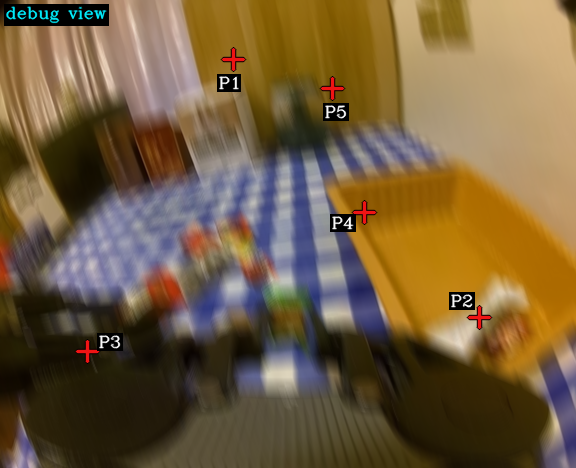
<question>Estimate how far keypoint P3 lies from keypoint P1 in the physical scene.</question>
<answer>about 667 millimetres</answer>
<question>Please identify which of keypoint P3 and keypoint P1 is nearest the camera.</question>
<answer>keypoint P3</answer>
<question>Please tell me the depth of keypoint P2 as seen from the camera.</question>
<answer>about 174 millimetres</answer>
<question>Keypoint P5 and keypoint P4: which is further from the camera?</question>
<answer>keypoint P5</answer>
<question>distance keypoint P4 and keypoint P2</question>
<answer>about 191 millimetres</answer>
